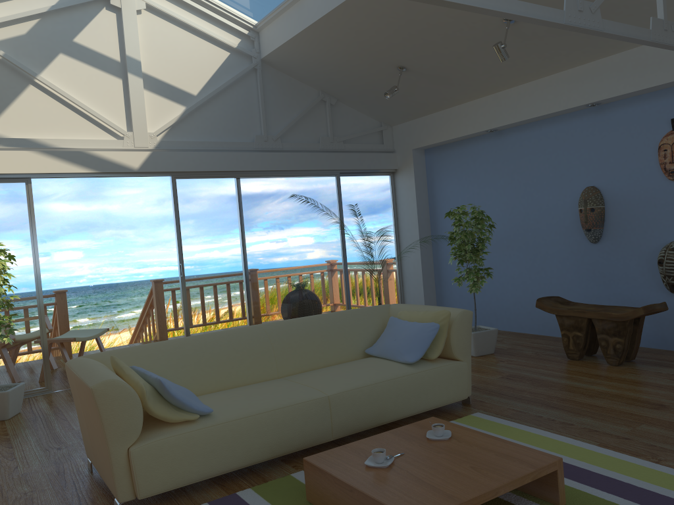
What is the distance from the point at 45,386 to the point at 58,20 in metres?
3.41

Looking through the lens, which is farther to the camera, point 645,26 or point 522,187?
point 522,187

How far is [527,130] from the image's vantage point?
6.01 metres

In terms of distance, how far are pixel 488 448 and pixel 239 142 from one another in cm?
463

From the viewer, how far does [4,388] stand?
4666 mm

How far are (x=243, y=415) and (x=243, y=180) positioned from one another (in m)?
3.81

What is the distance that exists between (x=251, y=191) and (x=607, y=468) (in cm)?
463

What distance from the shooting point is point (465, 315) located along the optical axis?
3.90 meters

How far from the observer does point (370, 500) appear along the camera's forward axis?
2.24m

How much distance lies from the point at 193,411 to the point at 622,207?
4.18m

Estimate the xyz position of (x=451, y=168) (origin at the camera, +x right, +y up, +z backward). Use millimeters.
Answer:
(1365, 1011, -6976)

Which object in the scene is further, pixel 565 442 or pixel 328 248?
pixel 328 248

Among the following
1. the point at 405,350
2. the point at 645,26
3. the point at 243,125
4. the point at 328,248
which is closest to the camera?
the point at 405,350

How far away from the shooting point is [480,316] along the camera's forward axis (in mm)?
6781

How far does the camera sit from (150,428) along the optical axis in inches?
114

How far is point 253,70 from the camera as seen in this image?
21.4 feet

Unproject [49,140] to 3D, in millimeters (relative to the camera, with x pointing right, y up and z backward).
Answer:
(-2636, 1027, -5344)

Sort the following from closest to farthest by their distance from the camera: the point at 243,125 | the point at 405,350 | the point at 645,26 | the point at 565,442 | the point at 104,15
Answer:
1. the point at 565,442
2. the point at 405,350
3. the point at 645,26
4. the point at 104,15
5. the point at 243,125

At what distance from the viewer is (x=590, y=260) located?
5534 mm

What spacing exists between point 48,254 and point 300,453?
31.8 feet

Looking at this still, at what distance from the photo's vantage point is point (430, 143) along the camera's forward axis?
695cm

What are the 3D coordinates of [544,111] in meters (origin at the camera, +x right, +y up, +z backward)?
(1.98, 1.35, -5.59)

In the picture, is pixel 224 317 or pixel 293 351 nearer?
pixel 293 351
